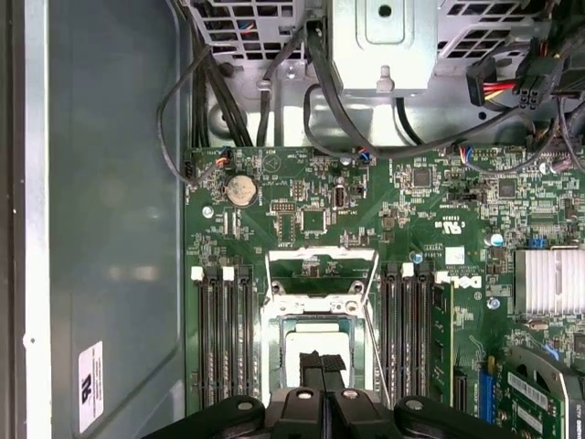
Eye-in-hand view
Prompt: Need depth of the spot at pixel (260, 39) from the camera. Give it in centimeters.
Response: 22.5 cm

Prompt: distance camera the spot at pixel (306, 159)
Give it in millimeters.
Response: 247 mm

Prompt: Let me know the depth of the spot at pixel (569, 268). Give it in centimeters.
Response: 23.4 cm

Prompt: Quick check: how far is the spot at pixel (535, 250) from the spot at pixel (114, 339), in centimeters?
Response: 25.6 cm

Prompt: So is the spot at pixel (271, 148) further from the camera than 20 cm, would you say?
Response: yes

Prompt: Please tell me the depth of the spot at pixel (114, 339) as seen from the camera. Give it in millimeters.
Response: 159 mm

